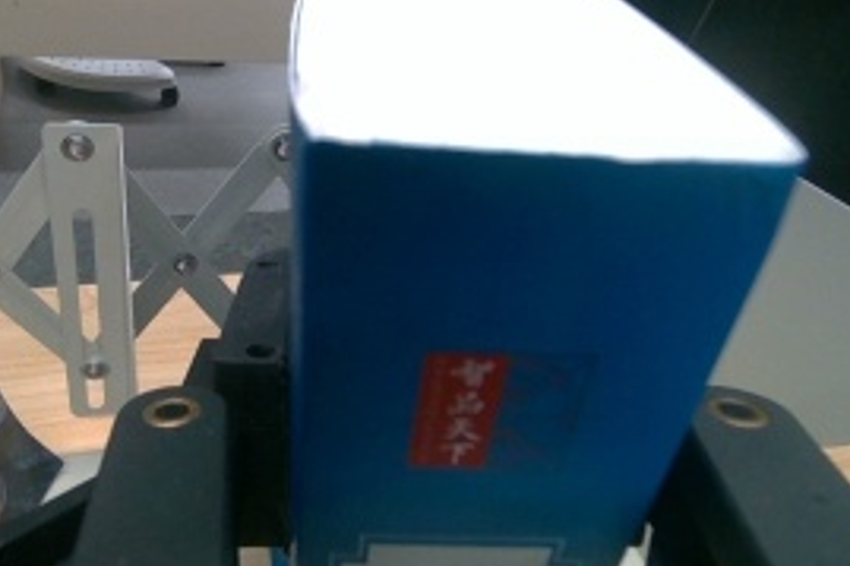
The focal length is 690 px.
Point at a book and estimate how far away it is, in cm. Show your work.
Location: (545, 175)
Edge pixels: (298, 262), (759, 262)
Span in pixels = 759 - 298 = 461 px
Actual span ≈ 3.5 cm
Depth = focal length × actual span / span in pixels = 690 × 3.5 / 461 = 5.2 cm
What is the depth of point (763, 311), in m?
0.23
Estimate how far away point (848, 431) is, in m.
0.21
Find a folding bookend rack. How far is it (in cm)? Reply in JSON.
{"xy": [80, 191], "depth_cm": 22.7}
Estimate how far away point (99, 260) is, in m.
0.24
